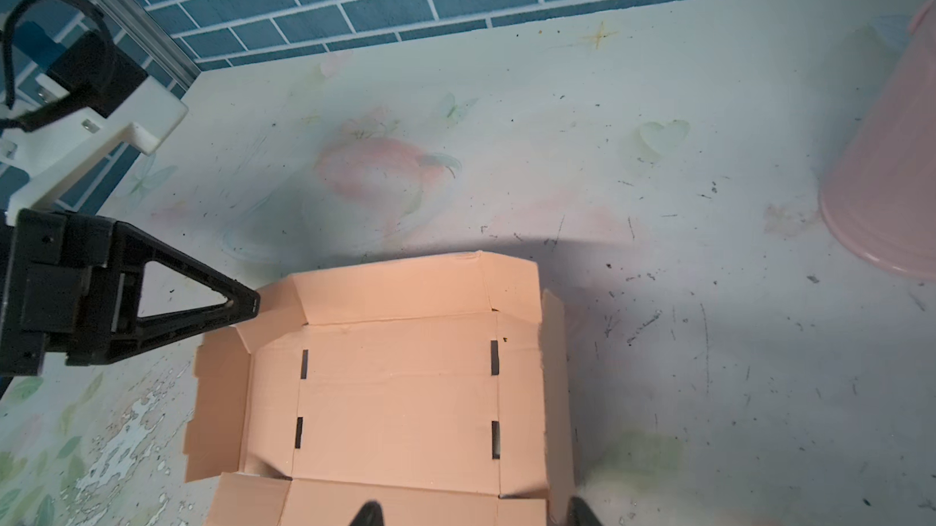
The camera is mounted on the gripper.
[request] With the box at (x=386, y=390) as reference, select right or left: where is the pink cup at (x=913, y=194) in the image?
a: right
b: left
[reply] a
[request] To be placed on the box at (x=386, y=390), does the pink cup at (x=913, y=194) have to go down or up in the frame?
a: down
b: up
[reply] a
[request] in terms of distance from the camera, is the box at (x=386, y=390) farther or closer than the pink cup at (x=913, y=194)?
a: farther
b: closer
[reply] a
